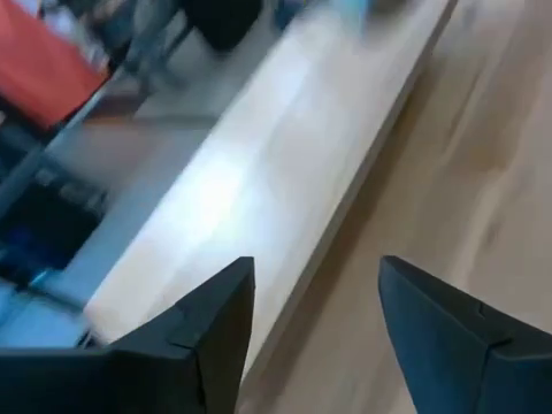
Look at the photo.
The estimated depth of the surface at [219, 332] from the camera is 0.069 metres.
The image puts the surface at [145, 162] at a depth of 2.814 metres.
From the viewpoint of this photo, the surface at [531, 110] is 0.247 metres away.
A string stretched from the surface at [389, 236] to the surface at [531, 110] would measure 0.130 metres.
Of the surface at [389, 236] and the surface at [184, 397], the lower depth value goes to the surface at [184, 397].
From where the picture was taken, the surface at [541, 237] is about 0.197 metres away.
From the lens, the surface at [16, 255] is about 2.338 metres away.
